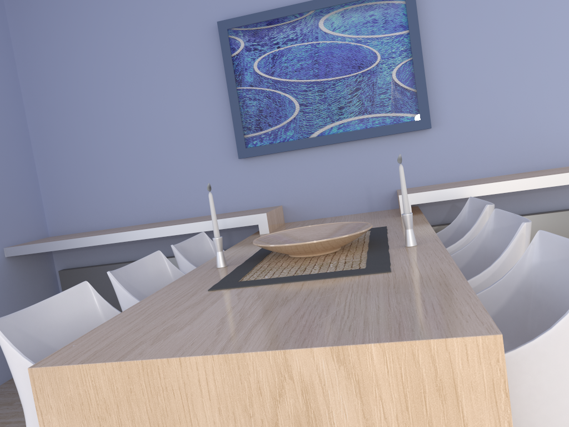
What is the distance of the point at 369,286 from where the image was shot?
1363 mm

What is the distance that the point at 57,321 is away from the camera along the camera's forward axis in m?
1.61

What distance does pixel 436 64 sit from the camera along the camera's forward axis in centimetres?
305

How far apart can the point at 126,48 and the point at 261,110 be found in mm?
1086

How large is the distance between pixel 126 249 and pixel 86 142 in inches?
32.7

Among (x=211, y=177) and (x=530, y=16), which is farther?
(x=211, y=177)

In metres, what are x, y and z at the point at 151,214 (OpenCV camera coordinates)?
(-0.96, 0.01, 3.55)

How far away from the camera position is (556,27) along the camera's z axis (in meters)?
2.90

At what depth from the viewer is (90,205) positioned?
3.64 meters

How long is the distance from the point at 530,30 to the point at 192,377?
2.89 metres

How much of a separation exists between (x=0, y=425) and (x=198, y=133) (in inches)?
80.7

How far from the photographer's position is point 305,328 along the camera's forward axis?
1.09 m

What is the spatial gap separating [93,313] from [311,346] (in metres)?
1.03

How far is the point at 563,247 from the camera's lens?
133 centimetres

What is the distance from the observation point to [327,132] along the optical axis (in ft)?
10.4

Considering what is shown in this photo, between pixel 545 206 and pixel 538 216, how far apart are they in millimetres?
114

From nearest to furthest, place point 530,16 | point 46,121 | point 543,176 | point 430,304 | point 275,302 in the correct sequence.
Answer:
point 430,304 < point 275,302 < point 543,176 < point 530,16 < point 46,121

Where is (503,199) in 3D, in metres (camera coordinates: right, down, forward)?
(1.36, -0.08, 3.06)

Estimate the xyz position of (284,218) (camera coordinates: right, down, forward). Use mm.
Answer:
(2, 36, 3354)

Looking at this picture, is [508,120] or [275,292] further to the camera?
[508,120]

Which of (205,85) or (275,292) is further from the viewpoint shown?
(205,85)

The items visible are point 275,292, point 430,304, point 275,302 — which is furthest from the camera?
point 275,292

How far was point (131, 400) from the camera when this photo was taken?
3.48 ft
